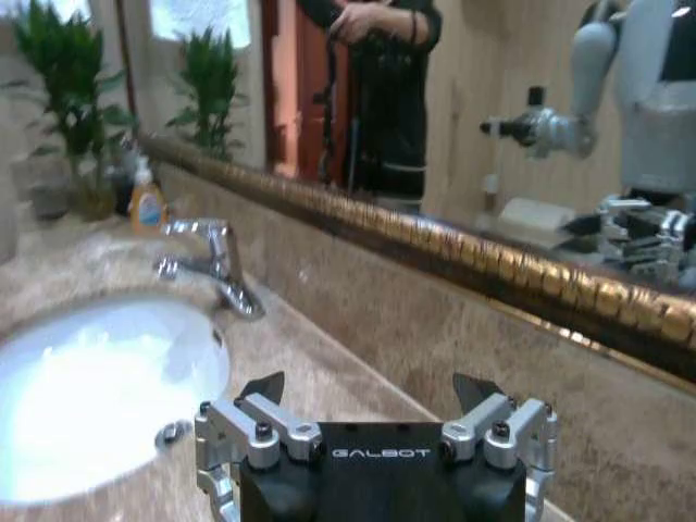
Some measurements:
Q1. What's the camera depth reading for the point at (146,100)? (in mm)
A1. The camera is 1406mm from the point at (146,100).

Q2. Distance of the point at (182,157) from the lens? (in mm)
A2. Depth: 984mm.

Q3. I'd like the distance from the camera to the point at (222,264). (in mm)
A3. 632mm.

